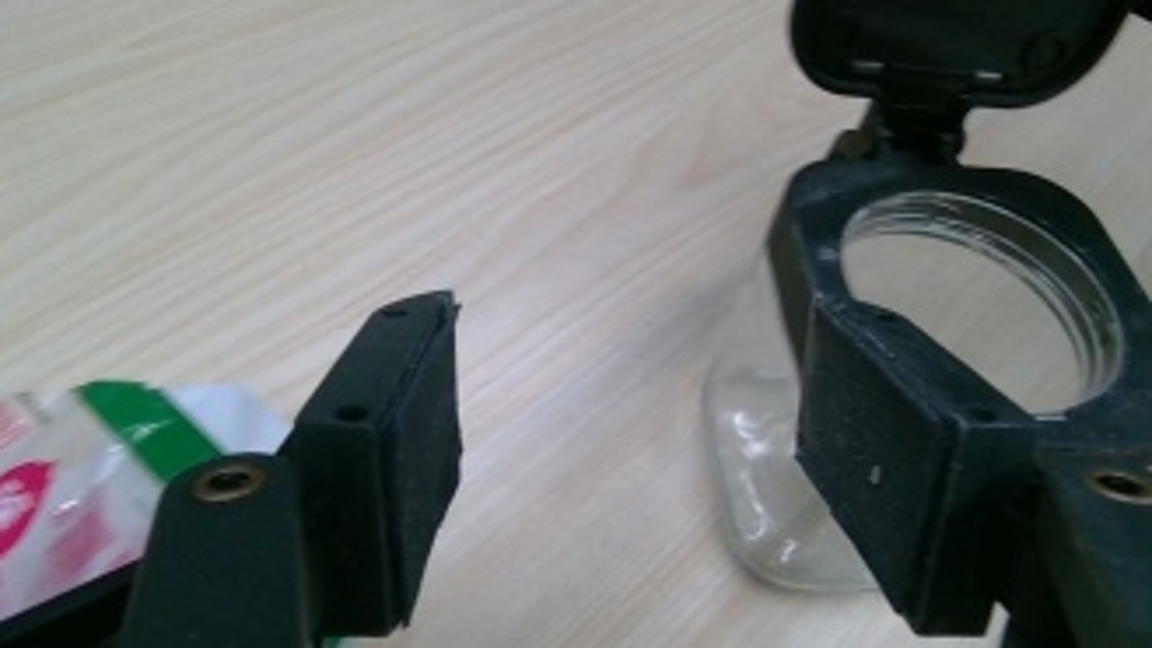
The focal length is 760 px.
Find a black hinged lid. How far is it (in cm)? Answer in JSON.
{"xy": [968, 19], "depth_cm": 16.0}
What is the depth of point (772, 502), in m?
0.207
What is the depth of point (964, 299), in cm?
26.2
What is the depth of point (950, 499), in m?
0.072
